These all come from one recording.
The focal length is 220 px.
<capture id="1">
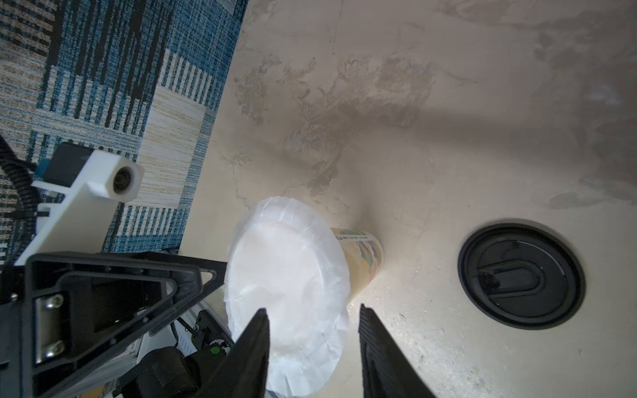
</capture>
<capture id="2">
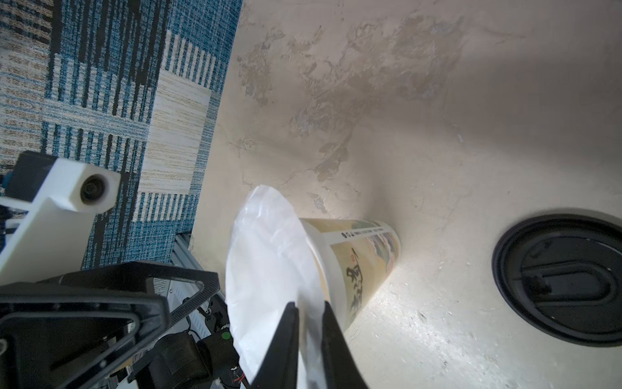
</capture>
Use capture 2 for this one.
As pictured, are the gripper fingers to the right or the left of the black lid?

left

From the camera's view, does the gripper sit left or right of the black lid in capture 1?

left

